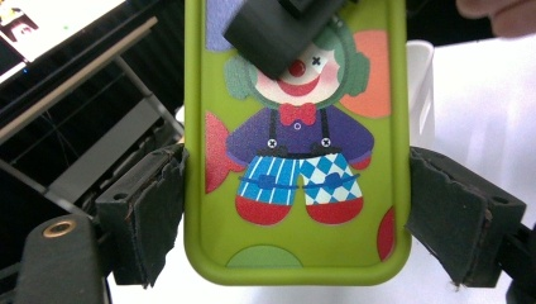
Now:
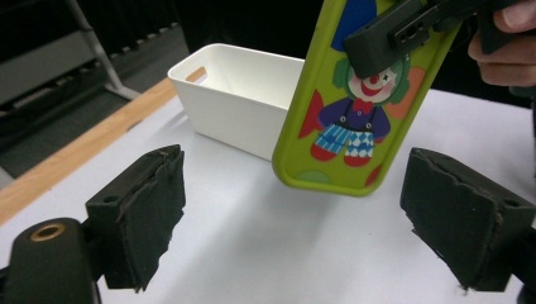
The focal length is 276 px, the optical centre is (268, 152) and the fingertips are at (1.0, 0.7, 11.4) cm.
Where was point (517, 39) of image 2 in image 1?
out of view
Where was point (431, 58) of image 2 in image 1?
[385, 10]
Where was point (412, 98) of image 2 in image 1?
[387, 75]
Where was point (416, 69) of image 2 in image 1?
[365, 32]
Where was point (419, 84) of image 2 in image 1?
[385, 51]
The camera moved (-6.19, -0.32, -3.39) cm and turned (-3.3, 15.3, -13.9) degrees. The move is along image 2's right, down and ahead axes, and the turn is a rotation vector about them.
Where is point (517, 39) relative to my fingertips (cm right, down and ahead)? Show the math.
Match in image 1: out of view, so can't triangulate
Depth by eye: about 15.2 cm
Right of the camera: about 13.9 cm
Down from the camera: about -6.2 cm
Offset = (right, down, depth) - fingertips = (13.9, -6.2, 15.2) - (1.0, 0.7, 11.4) = (12.9, -6.9, 3.8) cm
Between the fingers? no
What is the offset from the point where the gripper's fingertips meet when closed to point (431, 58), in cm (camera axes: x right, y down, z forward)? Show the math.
Match in image 1: (385, 10)
Lens distortion: small
Corrected for the turn = (385, 10) rotated by (3.3, -15.3, 13.9) degrees = (338, 25)
Disparity in x = 338 - 431 = -93 px
Pixels from centre = 338 - 268 = 70 px
Depth = (focal length * move right - pixels from centre * move ahead) / disparity = (276 * (-6.19) - 70 * (-3.39)) / (-93) = (-1708.44 - (-237.3)) / (-93) = -1471.14 / (-93) = 15.8 cm
Right of the camera: about 9.5 cm
Down from the camera: about -5.4 cm
Offset = (right, down, depth) - fingertips = (9.5, -5.4, 15.8) - (1.0, 0.7, 11.4) = (8.5, -6.1, 4.4) cm
Between the fingers? no
